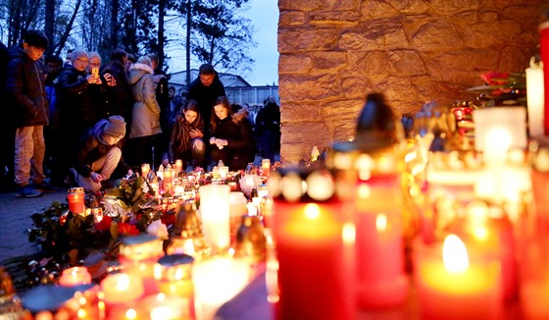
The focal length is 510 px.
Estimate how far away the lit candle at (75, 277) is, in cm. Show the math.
Endpoints: (58, 279), (91, 275)
Physical span ≈ 8.5 cm
Span in pixels = √((91 − 58)² + (279 − 275)²) = 33 px
Depth = focal length × physical span ÷ span in pixels = 510 × 8.5 ÷ 33 = 131.4 cm
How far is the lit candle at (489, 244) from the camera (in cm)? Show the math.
Endpoints: (458, 215), (515, 294)
Physical span ≈ 16.1 cm
Span in pixels = √((515 − 458)² + (294 − 215)²) = 97 px
Depth = focal length × physical span ÷ span in pixels = 510 × 16.1 ÷ 97 = 84.6 cm
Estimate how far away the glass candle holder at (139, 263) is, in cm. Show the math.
Endpoints: (144, 233), (144, 296)
Physical span ≈ 14.6 cm
Span in pixels = 296 − 233 = 63 px
Depth = focal length × physical span ÷ span in pixels = 510 × 14.6 ÷ 63 = 118.2 cm
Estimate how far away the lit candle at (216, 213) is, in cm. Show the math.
Endpoints: (214, 184), (214, 251)
Physical span ≈ 21.8 cm
Span in pixels = 251 − 184 = 67 px
Depth = focal length × physical span ÷ span in pixels = 510 × 21.8 ÷ 67 = 165.9 cm
